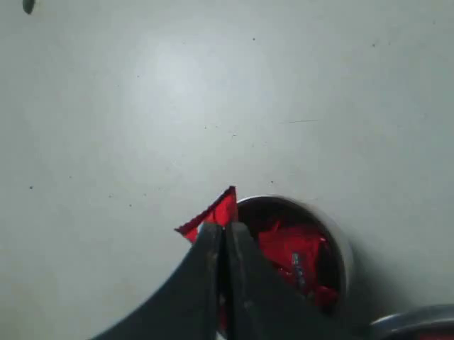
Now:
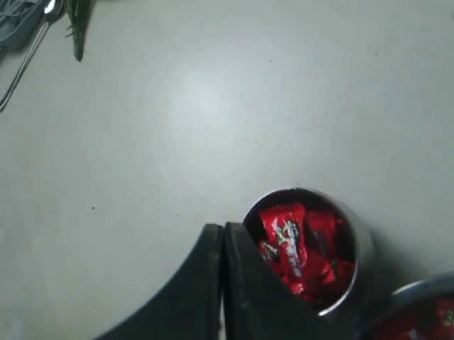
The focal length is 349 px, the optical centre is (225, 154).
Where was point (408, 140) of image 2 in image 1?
[399, 147]
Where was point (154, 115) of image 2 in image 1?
[112, 86]
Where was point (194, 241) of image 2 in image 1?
[147, 238]
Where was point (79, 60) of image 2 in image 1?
[28, 11]
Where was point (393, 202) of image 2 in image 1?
[377, 214]
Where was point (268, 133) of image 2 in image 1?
[244, 122]
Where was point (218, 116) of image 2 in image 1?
[188, 96]
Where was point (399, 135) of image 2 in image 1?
[390, 140]
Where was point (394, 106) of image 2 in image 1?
[387, 107]
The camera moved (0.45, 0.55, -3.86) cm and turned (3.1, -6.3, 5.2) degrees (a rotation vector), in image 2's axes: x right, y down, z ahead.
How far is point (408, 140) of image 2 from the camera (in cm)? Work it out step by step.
In image 1: (399, 147)
Lens distortion: small
With the camera's turn undone = (399, 147) rotated by (-3.1, 6.3, -5.2) degrees = (449, 147)
Parallax in x = 449 - 408 = 41 px
Pixels from centre = 449 - 225 = 224 px
Depth = (focal length * move right - pixels from centre * move ahead) / parallax = (349 * 0.45 - 224 * (-3.86)) / 41 = (157.05 - (-864.64)) / 41 = 1021.69 / 41 = 24.9 cm
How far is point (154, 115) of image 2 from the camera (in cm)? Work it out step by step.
In image 1: (112, 86)
Lens distortion: small
With the camera's turn undone = (112, 86) rotated by (-3.1, 6.3, -5.2) degrees = (149, 115)
Parallax in x = 149 - 154 = -5 px, too small to triangulate
Depth ≈ 35.7 cm
